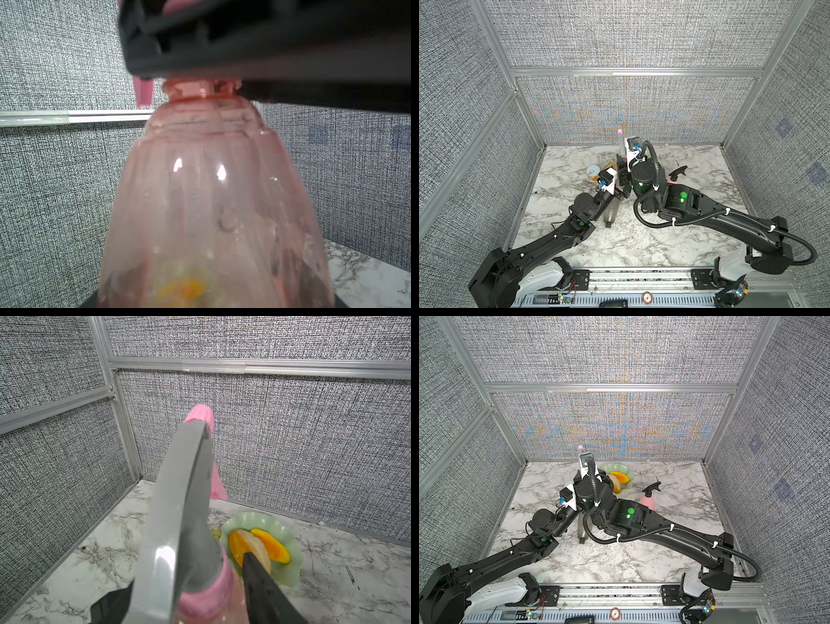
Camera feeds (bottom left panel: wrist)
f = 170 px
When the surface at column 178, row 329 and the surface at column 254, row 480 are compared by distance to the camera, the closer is the surface at column 178, row 329.
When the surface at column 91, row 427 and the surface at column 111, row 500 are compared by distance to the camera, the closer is the surface at column 91, row 427.
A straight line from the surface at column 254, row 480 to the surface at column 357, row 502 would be 32.0cm long.
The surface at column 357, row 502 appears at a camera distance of 56.0cm.
